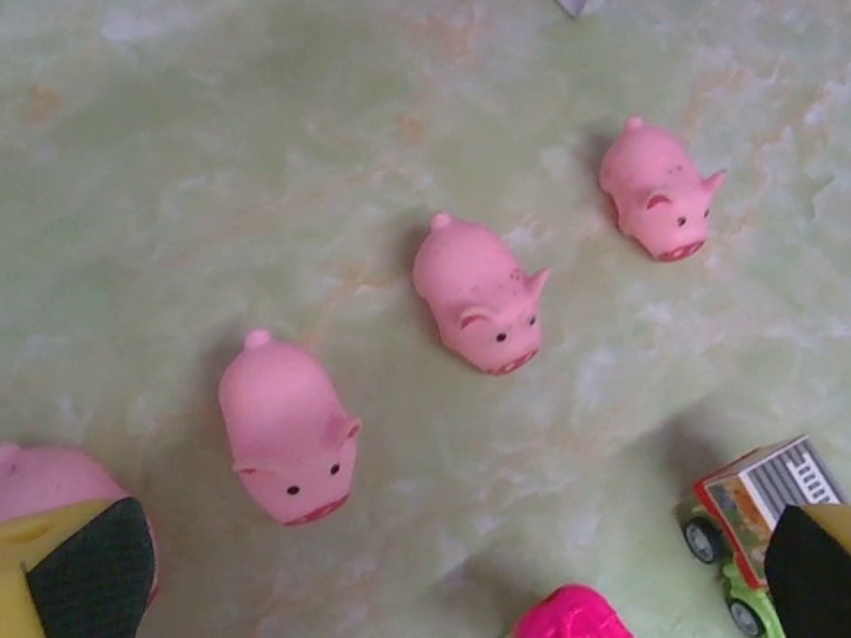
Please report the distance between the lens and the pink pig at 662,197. Somewhere near 23 centimetres.
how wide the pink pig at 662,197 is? Looks like 4 centimetres.
